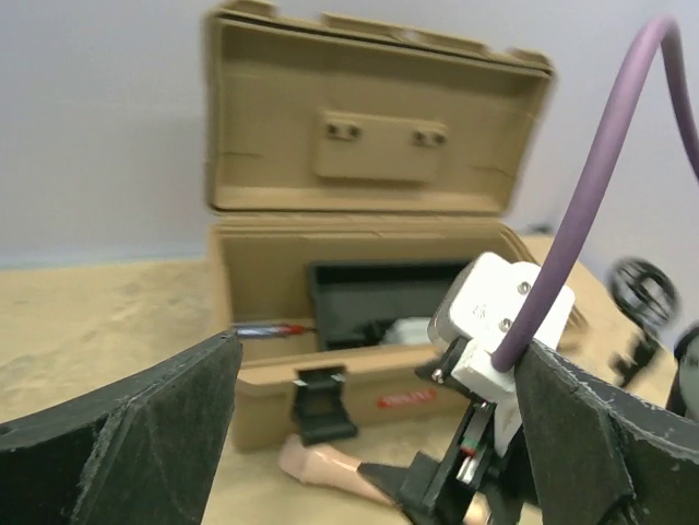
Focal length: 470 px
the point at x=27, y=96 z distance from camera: 23.9 in
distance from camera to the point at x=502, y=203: 28.2 in
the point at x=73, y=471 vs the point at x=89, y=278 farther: the point at x=89, y=278
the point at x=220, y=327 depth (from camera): 18.4 in
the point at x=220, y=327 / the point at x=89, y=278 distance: 14.3 in
